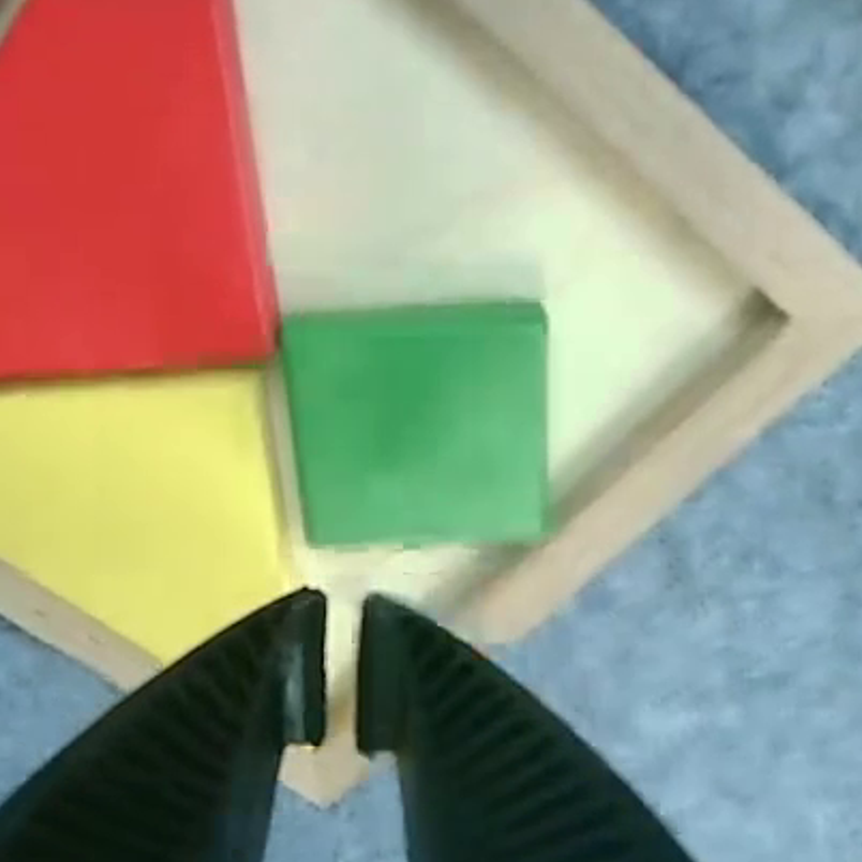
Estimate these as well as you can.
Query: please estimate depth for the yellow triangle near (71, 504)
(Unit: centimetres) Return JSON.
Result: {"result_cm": 14}
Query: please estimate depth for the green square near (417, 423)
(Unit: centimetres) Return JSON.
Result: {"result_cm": 13}
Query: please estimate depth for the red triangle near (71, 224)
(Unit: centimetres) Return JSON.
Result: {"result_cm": 12}
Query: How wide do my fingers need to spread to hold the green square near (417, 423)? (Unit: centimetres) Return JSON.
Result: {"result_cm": 4}
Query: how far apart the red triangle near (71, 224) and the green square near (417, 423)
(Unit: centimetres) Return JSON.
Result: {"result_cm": 5}
